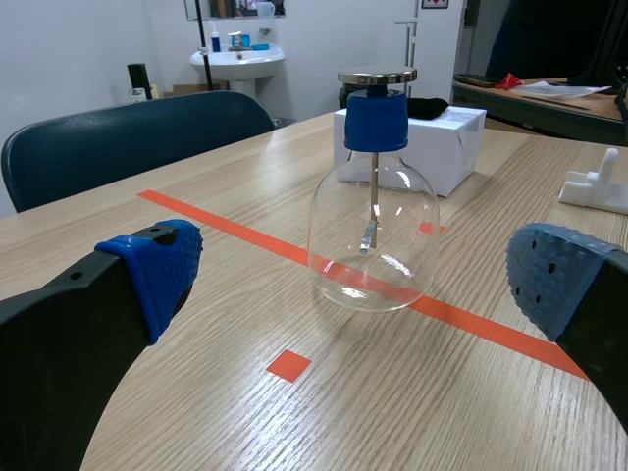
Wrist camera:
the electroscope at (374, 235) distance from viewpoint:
23 centimeters.
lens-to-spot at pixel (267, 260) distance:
34 centimeters.
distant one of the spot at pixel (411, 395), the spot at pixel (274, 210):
The spot at pixel (274, 210).
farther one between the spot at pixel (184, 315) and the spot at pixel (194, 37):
The spot at pixel (194, 37).
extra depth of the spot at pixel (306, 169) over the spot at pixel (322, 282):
27 centimeters.
